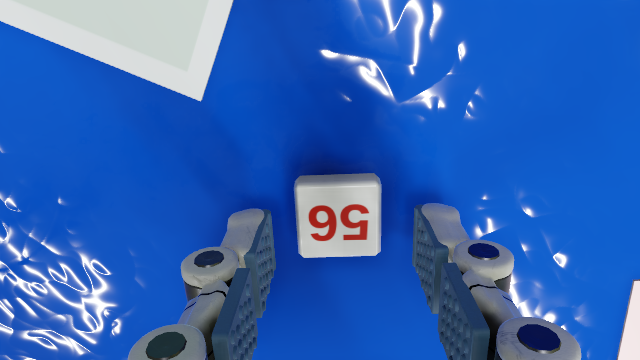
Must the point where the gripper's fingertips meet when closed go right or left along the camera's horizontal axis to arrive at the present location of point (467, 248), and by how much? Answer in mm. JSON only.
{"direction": "right", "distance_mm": 31}

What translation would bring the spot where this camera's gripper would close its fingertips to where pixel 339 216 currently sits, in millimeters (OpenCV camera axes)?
(-1, -13, 22)

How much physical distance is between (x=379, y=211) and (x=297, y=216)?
0.094 ft

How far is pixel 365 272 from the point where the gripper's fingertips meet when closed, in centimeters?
4.5

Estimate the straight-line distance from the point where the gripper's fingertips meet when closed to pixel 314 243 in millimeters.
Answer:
28

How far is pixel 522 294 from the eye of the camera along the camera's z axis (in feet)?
0.599

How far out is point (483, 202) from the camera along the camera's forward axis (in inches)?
6.59

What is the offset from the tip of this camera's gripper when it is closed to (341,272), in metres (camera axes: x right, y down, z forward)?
(0.001, 0.011, 0.043)

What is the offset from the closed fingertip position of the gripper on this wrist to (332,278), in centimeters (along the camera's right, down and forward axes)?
(-0.2, 1.3, 4.4)

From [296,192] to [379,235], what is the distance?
0.110 feet

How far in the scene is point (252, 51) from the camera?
149 mm

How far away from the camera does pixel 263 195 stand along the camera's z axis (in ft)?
0.552

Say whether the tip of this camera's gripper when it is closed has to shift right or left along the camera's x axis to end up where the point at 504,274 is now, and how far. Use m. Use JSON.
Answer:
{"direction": "right", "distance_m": 0.038}

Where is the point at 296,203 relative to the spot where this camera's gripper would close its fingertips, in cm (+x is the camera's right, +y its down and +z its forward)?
(-1.5, -1.7, 2.2)

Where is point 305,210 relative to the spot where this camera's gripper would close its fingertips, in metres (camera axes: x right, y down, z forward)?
(-0.012, -0.015, 0.021)

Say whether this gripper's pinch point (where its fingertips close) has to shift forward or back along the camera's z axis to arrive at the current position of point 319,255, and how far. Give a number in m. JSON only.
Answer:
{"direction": "forward", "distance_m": 0.028}

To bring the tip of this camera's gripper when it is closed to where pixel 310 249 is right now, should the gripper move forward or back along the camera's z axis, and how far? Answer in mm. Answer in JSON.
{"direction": "forward", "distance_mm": 27}

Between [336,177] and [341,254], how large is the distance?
2.8 centimetres

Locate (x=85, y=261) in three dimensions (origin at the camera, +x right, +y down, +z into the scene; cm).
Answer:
(-9.2, 3.2, 18.1)

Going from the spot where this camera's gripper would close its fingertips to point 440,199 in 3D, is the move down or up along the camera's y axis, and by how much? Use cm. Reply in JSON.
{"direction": "up", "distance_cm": 1.8}
